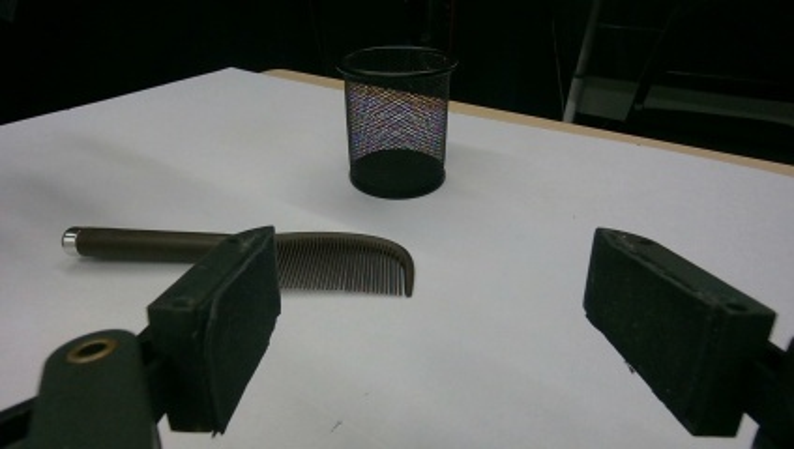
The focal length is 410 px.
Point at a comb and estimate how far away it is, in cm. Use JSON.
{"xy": [326, 260], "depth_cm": 25.6}
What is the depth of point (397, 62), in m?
0.333
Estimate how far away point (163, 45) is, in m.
1.264
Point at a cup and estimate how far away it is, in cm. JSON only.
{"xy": [396, 75], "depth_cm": 26.5}
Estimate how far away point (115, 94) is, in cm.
118.2
